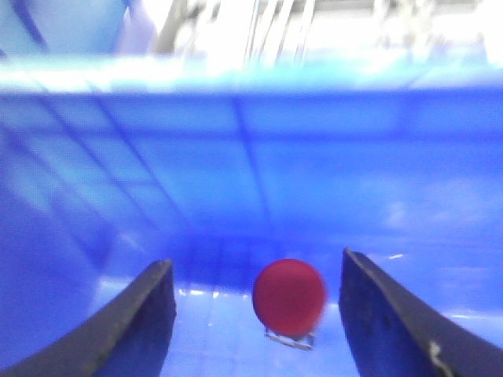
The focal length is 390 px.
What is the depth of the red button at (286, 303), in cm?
20.3
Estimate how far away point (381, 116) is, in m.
0.168
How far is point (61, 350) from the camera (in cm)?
7.0
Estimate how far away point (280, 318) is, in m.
0.198
